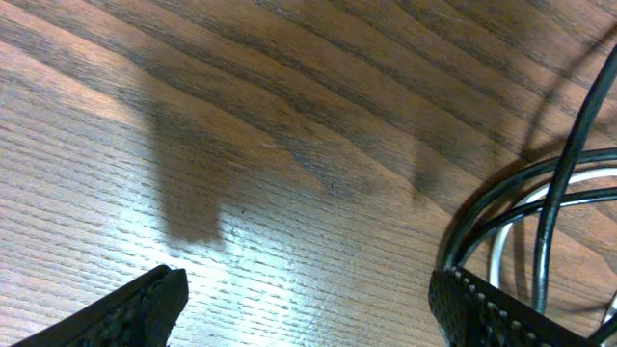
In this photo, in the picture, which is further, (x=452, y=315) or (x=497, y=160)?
(x=497, y=160)

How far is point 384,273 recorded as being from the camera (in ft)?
0.417

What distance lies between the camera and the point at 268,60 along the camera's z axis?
9.7 cm

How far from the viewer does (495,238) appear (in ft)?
0.420

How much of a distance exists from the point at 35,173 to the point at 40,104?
23 millimetres

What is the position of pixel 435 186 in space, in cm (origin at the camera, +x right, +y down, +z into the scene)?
(4.7, 0.5, 11.7)

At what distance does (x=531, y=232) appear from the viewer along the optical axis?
129 millimetres

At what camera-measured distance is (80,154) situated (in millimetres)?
100

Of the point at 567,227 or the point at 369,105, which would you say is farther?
the point at 567,227

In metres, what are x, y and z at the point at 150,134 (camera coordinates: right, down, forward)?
(-0.052, -0.013, 0.100)

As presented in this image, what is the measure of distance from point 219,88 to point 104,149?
0.042 metres

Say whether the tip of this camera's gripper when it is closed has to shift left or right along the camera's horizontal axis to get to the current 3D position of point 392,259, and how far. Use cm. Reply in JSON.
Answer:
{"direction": "right", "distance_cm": 3.4}

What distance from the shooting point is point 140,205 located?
0.352ft

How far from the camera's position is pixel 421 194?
0.118 meters

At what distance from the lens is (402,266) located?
0.417 ft

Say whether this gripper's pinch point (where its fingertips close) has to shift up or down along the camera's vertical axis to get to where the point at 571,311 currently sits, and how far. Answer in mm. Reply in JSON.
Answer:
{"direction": "down", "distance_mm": 31}

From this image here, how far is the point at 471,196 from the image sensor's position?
12.0 cm

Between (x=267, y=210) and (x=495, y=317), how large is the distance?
0.074m

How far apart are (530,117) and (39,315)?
0.196m

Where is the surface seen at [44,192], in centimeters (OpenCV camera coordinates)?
(-8.8, 0.6, 10.2)

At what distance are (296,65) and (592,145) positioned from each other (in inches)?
4.61

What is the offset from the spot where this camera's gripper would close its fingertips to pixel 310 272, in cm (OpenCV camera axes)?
(0.1, 0.5, 2.8)

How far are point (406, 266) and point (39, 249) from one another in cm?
13.6

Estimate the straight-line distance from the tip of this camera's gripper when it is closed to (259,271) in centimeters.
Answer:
3.2
